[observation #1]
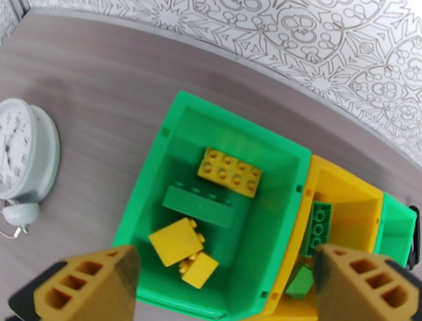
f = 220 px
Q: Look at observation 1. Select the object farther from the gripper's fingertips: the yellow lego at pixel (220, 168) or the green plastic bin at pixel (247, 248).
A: yellow lego
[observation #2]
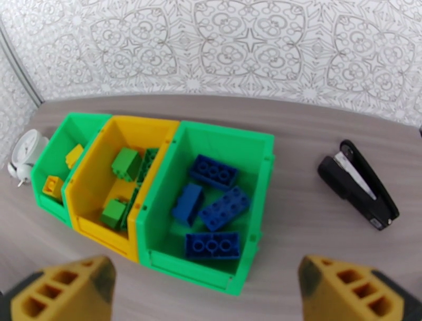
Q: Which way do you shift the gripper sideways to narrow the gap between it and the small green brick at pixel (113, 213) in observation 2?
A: left
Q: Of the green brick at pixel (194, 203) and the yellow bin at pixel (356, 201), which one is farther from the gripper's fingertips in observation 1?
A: yellow bin
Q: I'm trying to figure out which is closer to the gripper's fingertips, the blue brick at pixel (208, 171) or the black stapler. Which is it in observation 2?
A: blue brick
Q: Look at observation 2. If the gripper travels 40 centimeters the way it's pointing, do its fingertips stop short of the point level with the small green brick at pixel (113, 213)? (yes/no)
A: no
